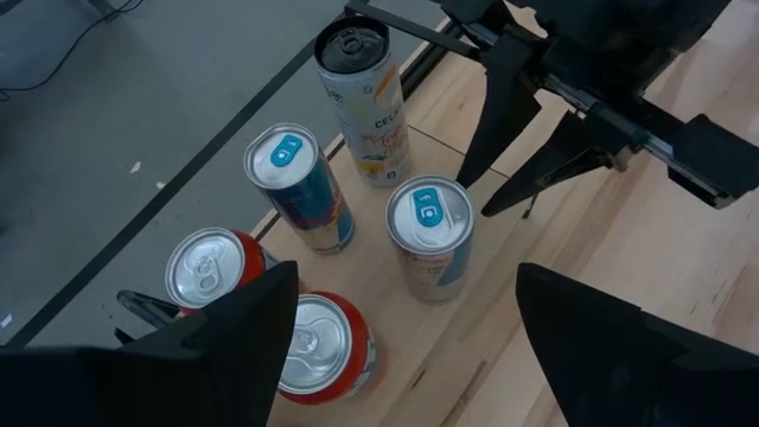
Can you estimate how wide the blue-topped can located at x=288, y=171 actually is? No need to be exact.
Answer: Roughly 5 cm
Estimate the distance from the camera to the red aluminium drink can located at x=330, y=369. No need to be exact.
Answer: Roughly 21 cm
